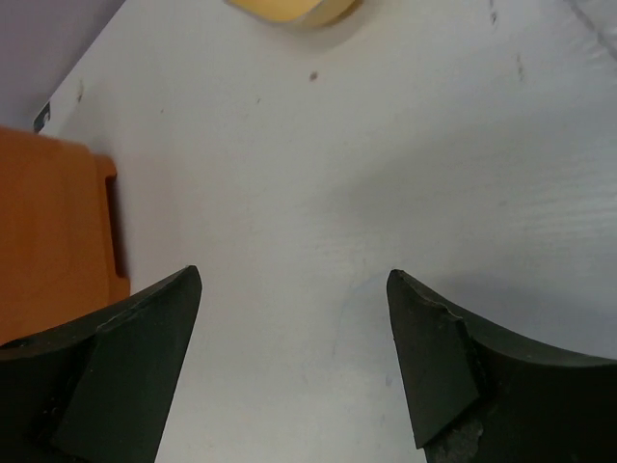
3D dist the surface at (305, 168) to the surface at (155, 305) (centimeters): 16.9
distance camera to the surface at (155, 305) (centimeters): 10.6
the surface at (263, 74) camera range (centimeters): 28.5
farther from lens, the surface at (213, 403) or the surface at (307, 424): surface at (213, 403)
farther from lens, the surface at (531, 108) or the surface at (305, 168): surface at (305, 168)
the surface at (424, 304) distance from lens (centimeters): 10.6
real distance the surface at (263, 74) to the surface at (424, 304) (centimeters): 23.8
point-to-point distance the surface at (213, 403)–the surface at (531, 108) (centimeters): 31.2
